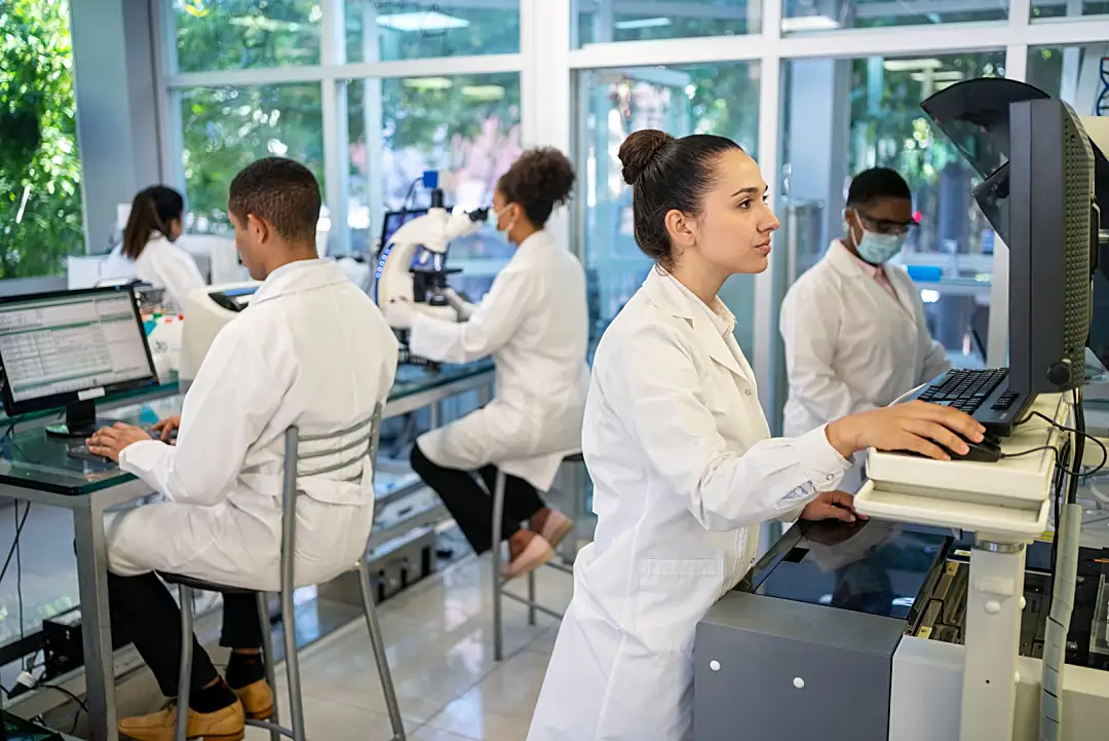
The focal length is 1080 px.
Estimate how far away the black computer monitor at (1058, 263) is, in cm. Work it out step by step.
Endpoints: (1051, 98), (1051, 393)
Actual size ≈ 28.0 cm
Size in the image = 393 - 98 = 295 px
Depth = focal length * actual size / size in the image = 1080 * 28.0 / 295 = 102.5 cm
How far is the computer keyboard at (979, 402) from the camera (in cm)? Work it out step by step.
Endpoints: (910, 397), (1034, 395)
Actual size ≈ 14.8 cm
Size in the image = sqrt((1034 - 910)^2 + (397 - 395)^2) = 124 px
Depth = focal length * actual size / size in the image = 1080 * 14.8 / 124 = 128.9 cm
